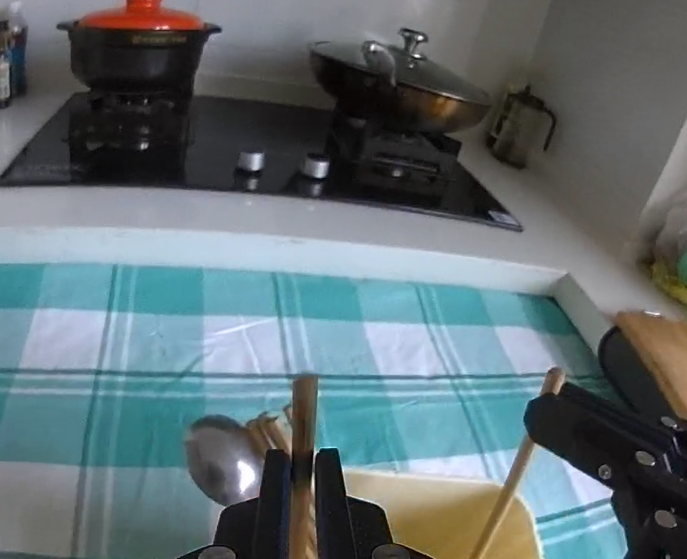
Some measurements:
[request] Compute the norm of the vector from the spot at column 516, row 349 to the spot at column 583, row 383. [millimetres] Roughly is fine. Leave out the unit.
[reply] 105
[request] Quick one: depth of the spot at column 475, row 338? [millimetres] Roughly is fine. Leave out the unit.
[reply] 551
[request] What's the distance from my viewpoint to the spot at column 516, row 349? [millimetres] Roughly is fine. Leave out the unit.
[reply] 556
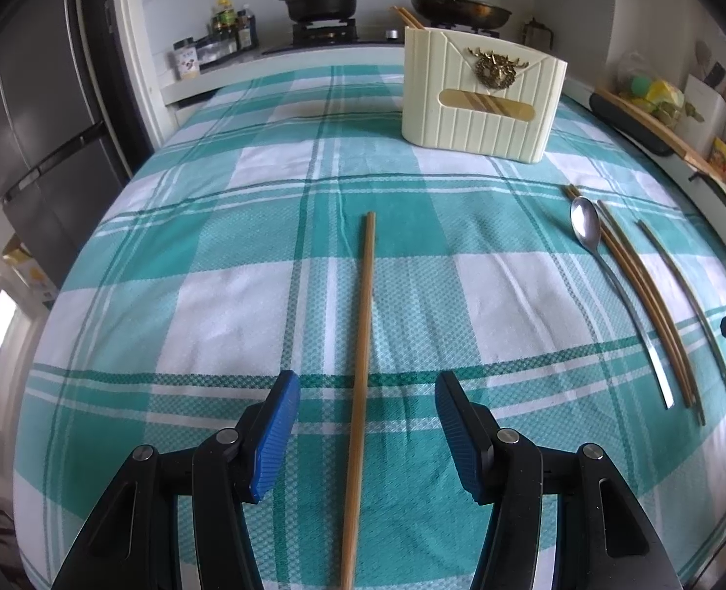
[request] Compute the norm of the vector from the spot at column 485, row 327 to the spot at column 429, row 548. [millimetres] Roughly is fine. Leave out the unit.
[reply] 113
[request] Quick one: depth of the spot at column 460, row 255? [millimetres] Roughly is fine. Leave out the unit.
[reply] 185
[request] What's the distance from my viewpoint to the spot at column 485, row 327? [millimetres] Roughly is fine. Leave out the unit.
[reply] 153
